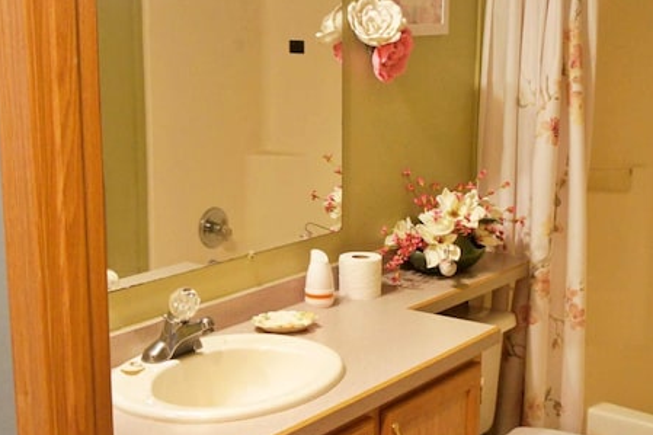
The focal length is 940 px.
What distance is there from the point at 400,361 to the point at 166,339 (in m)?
0.46

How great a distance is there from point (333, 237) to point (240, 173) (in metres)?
0.39

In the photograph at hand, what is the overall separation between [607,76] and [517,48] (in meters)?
0.60

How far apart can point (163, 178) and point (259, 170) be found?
1.05 ft

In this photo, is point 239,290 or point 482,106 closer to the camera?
point 239,290

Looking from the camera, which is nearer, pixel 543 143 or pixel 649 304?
pixel 543 143

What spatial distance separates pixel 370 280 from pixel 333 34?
2.06 ft

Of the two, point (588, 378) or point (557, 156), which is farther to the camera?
point (588, 378)

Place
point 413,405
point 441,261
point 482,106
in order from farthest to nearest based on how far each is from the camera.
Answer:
point 482,106
point 441,261
point 413,405

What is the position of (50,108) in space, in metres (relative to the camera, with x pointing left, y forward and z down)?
(0.28, 0.96, -0.11)

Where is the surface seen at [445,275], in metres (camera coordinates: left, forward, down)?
(-0.32, 2.49, 0.16)

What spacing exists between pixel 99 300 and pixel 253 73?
123 cm

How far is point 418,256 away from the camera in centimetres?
253

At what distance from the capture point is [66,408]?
1022 mm

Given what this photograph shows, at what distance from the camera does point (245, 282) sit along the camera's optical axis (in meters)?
2.18

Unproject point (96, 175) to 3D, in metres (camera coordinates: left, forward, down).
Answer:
(0.25, 1.01, -0.05)

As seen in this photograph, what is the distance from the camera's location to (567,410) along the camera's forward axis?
2.81 m

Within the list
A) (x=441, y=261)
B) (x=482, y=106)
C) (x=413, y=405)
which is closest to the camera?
(x=413, y=405)

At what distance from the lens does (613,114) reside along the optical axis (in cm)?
322

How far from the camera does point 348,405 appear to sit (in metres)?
1.66

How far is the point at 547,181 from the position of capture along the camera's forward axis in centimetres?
270

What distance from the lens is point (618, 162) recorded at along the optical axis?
322 centimetres

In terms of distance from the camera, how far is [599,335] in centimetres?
333
